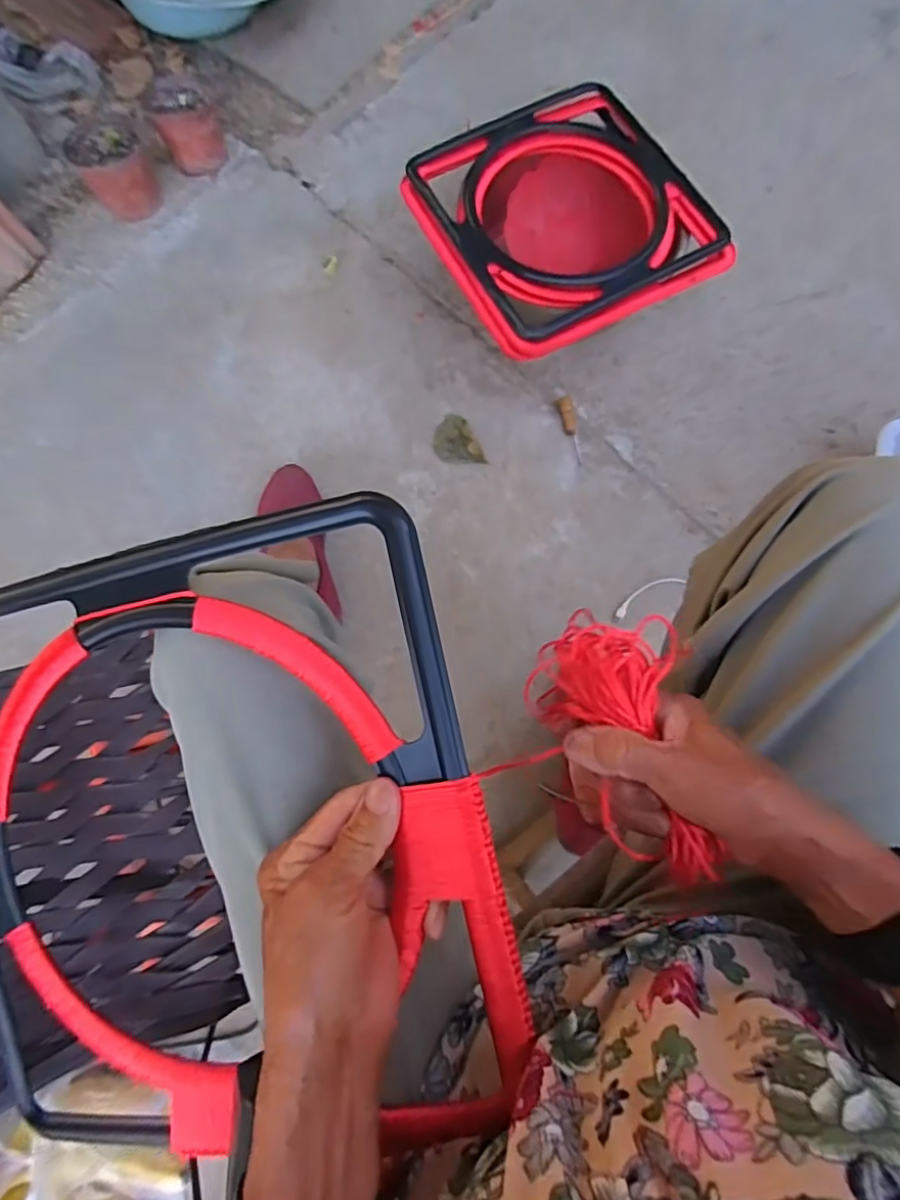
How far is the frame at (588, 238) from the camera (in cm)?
78.9
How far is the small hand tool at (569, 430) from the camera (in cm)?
85.1
